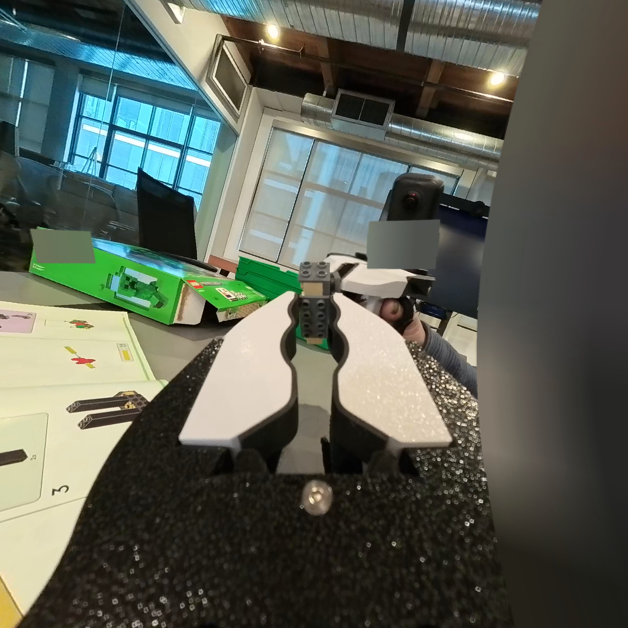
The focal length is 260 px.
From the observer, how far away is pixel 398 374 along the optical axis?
3.19 inches

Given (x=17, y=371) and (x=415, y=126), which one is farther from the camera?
(x=415, y=126)

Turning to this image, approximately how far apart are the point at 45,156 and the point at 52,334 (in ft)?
20.711

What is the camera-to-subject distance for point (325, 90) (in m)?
3.449

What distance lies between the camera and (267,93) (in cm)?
377.9

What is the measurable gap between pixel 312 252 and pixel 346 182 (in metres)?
1.217

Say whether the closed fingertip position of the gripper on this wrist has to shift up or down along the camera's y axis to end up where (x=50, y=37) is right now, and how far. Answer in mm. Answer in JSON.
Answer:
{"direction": "up", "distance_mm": 3717}

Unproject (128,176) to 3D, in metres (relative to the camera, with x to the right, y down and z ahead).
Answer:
(-3.235, -2.401, 4.600)

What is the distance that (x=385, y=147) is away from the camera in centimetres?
392.2

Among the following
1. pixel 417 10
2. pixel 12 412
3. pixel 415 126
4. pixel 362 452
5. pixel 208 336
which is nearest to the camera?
pixel 362 452

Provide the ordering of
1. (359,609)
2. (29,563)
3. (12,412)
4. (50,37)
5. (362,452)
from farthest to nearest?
(50,37) > (12,412) > (29,563) > (362,452) > (359,609)

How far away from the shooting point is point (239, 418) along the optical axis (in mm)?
68

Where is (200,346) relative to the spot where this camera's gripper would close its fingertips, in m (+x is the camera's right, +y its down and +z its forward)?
(-0.161, 0.055, 0.227)

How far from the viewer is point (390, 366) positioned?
0.276 feet

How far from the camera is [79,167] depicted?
14.815 ft

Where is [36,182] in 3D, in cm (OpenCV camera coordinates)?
(-293.9, -139.6, 278.7)

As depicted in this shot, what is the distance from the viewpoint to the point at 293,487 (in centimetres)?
5.1

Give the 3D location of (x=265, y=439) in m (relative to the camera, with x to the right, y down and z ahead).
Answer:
(-0.013, 0.033, 0.068)

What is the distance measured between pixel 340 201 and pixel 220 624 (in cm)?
457.1

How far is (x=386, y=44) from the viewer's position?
2.121 m

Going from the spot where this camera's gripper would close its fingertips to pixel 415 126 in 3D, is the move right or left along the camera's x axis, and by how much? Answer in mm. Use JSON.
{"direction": "right", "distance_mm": 1225}

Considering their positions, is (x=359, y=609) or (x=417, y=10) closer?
(x=359, y=609)

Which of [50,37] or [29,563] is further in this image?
[50,37]

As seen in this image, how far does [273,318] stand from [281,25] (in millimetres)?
3328

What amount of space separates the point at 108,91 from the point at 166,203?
506.1 cm

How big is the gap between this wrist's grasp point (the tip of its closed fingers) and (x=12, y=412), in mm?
190

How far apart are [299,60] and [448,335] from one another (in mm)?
4260
